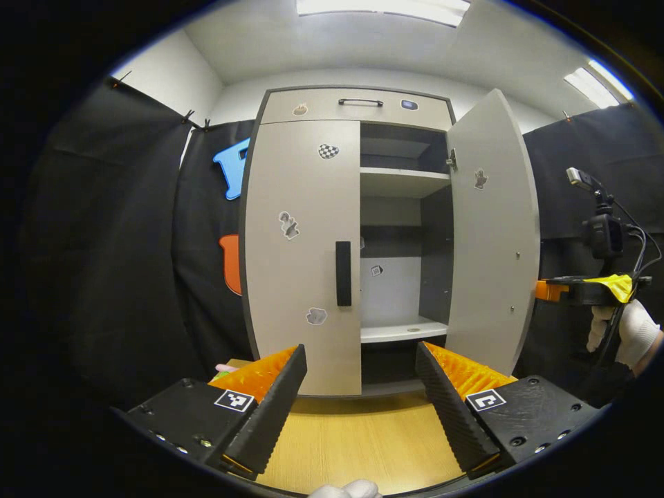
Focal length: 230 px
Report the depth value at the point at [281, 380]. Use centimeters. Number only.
9.4
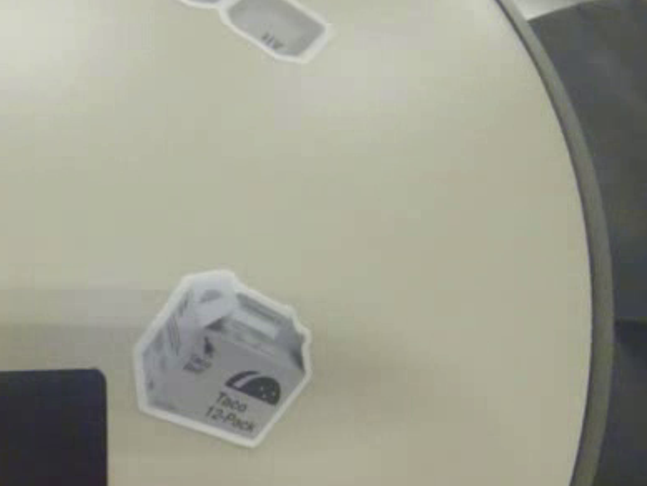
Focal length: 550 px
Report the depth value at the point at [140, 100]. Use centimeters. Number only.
14.1
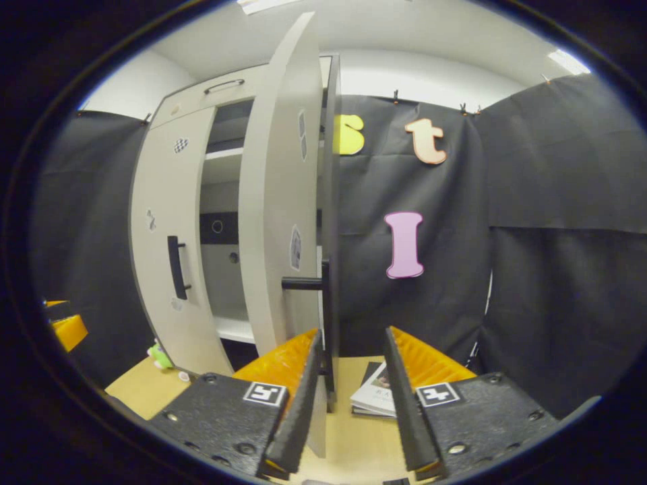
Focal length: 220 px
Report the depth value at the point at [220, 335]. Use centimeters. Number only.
45.2
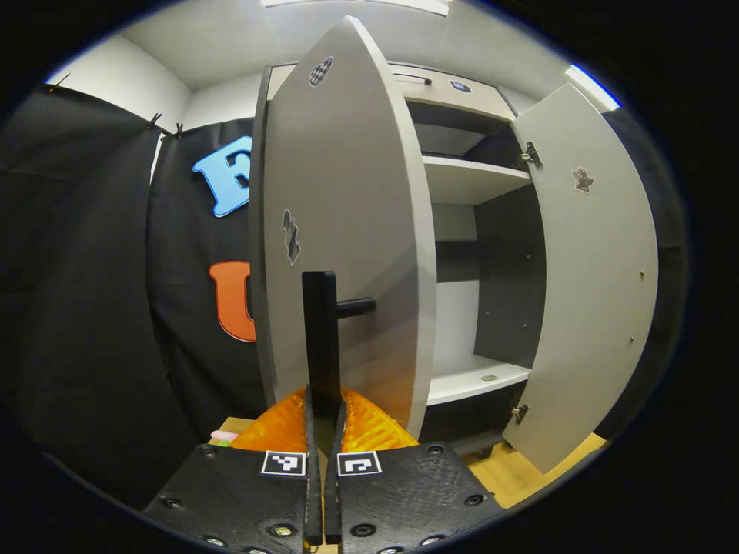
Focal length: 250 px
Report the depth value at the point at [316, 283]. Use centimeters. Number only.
10.9
